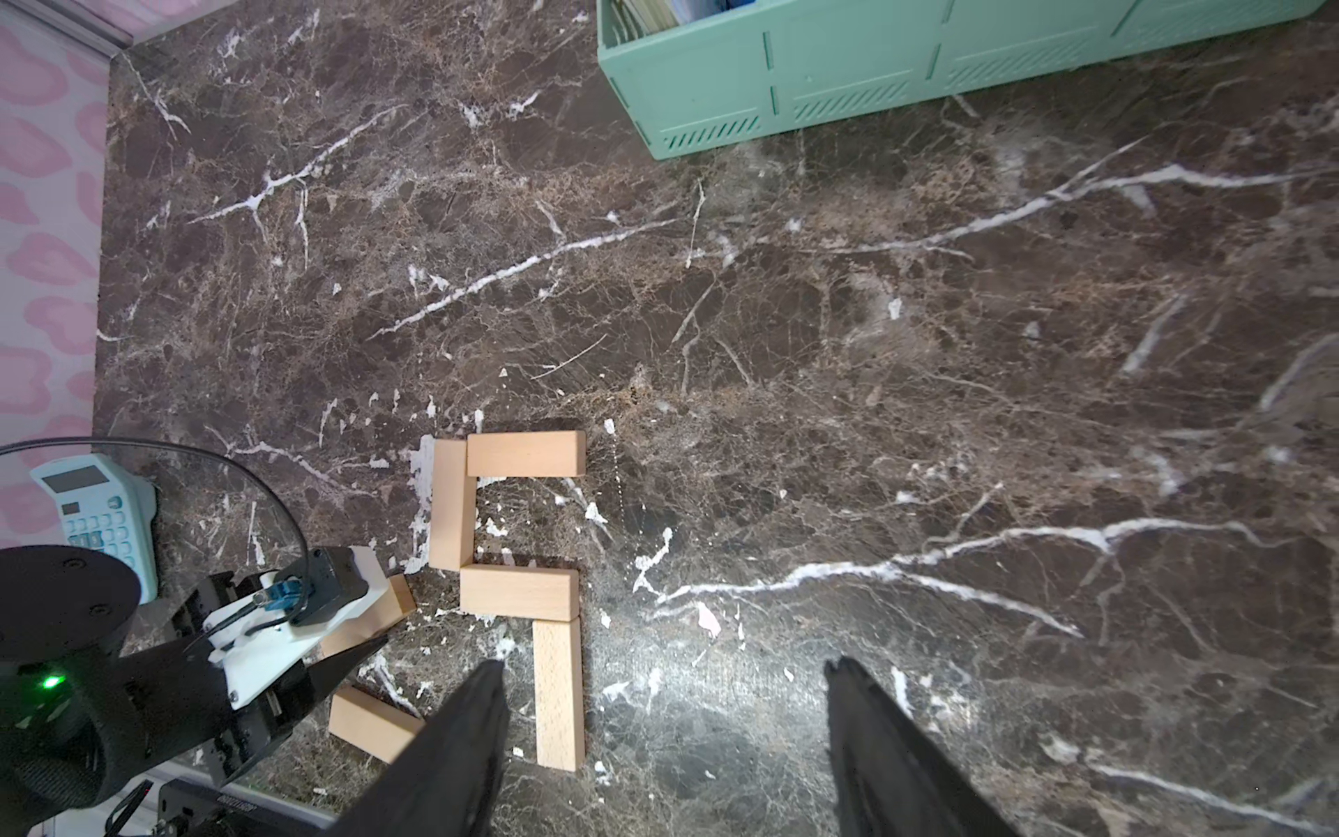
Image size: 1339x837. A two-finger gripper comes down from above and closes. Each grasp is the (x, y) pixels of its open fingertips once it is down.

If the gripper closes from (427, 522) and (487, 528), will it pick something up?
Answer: Yes

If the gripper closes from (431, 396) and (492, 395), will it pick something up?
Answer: No

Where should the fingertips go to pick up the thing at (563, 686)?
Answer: [[524, 627], [535, 548]]

